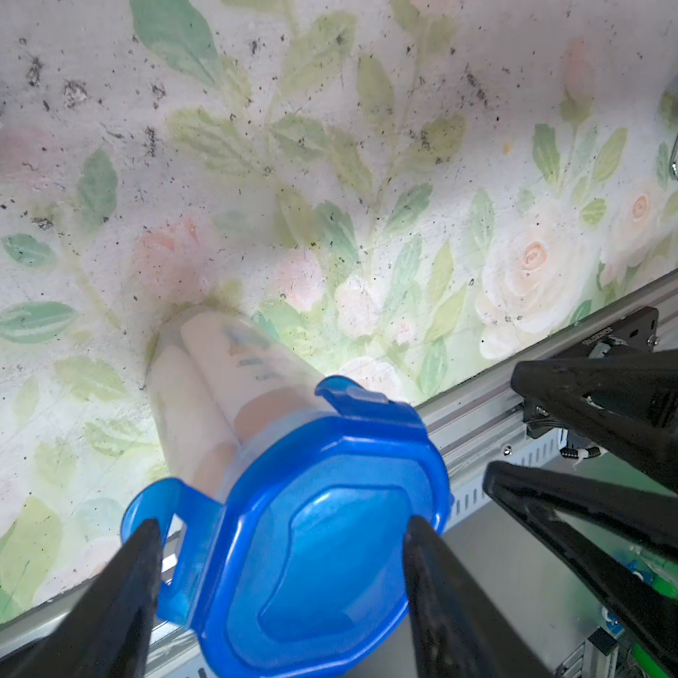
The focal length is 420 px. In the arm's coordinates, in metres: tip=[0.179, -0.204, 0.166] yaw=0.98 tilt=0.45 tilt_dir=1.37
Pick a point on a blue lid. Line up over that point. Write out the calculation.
Blue lid: pixel (285, 590)
Where the gripper would land: (267, 505)
Gap right in the picture ≈ 0.005 m
Gap up in the picture ≈ -0.028 m
Picture right, in the arm's axes = (cos(yaw), sin(yaw)) = (cos(0.98), sin(0.98)) = (0.557, 0.830)
Picture up, in the arm's axes = (-sin(yaw), cos(yaw)) = (-0.830, 0.557)
Move = gap right × picture right + gap up × picture up = 0.005 × (0.557, 0.830) + (-0.028) × (-0.830, 0.557) = (0.026, -0.011) m
Target = tip + move = (0.179, -0.204) + (0.026, -0.011) = (0.205, -0.215) m
Distance to move = √(0.026² + (-0.011)²) = 0.028 m
Lined up already (within 0.02 m)? 0.028 ≥ 0.02, so no
